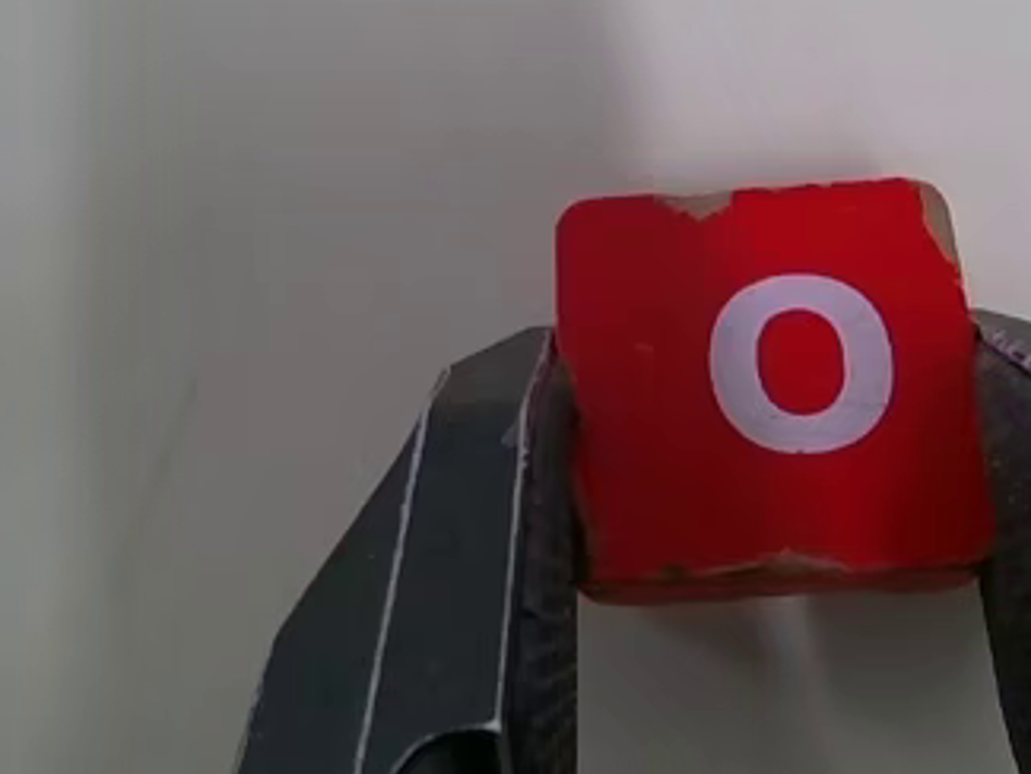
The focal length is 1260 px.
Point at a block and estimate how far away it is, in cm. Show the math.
Pixel: (772, 379)
Edges: (756, 191), (782, 561)
Size in the image = sqrt((782 - 756)**2 + (561 - 191)**2) = 371 px
True size ~ 2.9 cm
Depth = focal length * true size / size in the image = 1260 * 2.9 / 371 = 9.8 cm
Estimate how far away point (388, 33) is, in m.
0.123
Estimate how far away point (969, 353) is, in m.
0.094
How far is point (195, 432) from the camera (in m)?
0.111
